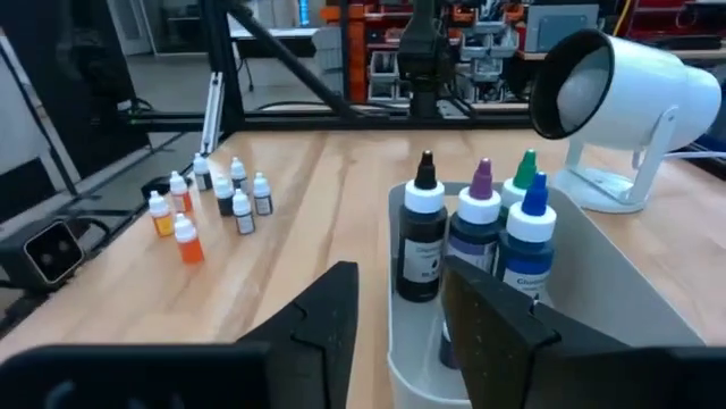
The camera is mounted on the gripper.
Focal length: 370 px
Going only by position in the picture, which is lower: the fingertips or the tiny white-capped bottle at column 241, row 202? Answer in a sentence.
In the picture, the fingertips appear lower than the tiny white-capped bottle at column 241, row 202.

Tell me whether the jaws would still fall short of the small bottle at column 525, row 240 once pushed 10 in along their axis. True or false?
False.

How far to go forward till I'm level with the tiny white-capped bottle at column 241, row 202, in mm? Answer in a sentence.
The approach depth from the fingertips to the tiny white-capped bottle at column 241, row 202 is about 256 mm.

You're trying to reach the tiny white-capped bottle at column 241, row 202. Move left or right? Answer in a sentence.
The side of the gripper that the tiny white-capped bottle at column 241, row 202 is on is the left.

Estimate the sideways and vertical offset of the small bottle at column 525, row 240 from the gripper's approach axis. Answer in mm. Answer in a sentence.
The alignment correction needed for the small bottle at column 525, row 240 in the tool frame is 87 mm to the right and 42 mm down.

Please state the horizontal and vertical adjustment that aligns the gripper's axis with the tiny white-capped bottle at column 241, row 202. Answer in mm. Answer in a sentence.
In the gripper frame, pointing the fingers straight at the tiny white-capped bottle at column 241, row 202 calls for a shift of 138 mm to the left and 73 mm down.

